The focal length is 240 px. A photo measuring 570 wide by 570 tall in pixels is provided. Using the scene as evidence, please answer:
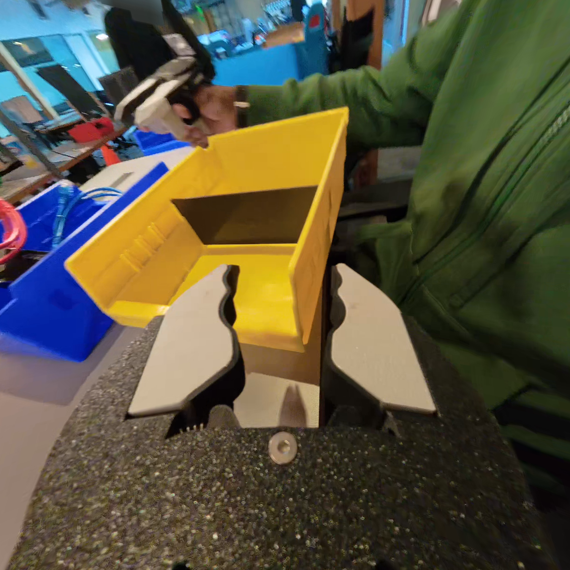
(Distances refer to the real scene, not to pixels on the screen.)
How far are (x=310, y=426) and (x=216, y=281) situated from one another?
0.133 meters

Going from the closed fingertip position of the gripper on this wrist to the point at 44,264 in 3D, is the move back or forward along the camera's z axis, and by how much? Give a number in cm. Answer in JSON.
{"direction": "forward", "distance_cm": 7.8}

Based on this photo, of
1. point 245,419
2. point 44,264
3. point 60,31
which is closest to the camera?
point 245,419

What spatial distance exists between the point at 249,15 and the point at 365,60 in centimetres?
586.1

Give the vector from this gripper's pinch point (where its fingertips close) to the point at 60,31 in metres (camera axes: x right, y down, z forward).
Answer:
(-4.379, -4.931, 4.520)

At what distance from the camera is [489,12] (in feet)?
0.714

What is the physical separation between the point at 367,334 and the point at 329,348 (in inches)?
0.59

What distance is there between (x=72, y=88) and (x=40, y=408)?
10.883 ft

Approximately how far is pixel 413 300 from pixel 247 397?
0.762 ft

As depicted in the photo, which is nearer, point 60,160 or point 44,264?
point 44,264

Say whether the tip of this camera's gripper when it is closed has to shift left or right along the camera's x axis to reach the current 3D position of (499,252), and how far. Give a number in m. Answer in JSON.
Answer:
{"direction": "right", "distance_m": 0.194}

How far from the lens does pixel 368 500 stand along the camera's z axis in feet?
0.140

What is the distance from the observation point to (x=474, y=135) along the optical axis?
0.794 feet

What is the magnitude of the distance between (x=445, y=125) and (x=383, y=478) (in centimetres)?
35.8

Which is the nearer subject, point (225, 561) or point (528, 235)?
point (225, 561)

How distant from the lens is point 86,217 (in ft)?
1.431

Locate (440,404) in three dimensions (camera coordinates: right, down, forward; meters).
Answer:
(0.040, 0.031, 0.062)

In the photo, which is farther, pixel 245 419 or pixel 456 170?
pixel 456 170

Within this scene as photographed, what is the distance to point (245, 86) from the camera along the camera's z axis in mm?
410

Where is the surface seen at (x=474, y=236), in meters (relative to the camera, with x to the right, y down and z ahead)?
(0.192, -0.049, 0.243)

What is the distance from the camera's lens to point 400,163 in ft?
6.896

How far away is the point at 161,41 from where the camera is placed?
5.921 ft

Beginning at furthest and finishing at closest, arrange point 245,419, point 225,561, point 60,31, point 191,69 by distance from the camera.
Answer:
1. point 60,31
2. point 191,69
3. point 245,419
4. point 225,561

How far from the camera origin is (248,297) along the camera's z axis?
26.8 centimetres

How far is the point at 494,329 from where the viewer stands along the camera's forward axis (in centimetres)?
22.1

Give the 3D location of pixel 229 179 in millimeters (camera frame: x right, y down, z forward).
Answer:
(-91, -173, 391)

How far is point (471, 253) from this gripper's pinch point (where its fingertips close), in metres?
0.216
